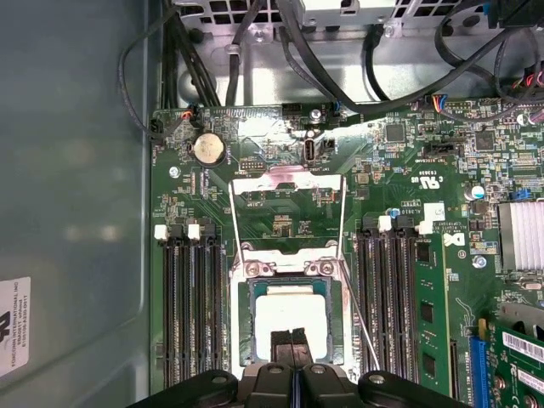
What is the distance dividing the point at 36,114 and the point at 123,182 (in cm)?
7.3

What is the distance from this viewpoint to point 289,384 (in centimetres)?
9.7

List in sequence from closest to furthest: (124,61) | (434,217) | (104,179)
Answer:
1. (104,179)
2. (124,61)
3. (434,217)

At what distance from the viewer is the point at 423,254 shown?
19.8cm

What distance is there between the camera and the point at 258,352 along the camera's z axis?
0.204 m

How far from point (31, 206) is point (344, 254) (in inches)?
6.54

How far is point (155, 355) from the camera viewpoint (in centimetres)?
21.3

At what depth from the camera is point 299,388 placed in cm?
10.8

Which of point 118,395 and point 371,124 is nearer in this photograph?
point 118,395

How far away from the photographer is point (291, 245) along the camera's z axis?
0.217 metres

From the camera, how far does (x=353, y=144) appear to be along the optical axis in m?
0.222

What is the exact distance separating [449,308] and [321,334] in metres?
0.083

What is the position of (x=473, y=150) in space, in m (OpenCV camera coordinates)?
(0.133, -0.037, 0.219)

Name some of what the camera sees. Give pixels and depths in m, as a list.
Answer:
- thin silvery cpu cover (289, 180): 0.219 m

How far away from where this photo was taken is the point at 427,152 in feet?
0.702

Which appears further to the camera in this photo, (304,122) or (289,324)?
(304,122)

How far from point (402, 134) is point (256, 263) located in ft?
0.417

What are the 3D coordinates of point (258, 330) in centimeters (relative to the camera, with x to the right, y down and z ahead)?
(-0.7, 7.5, 20.5)
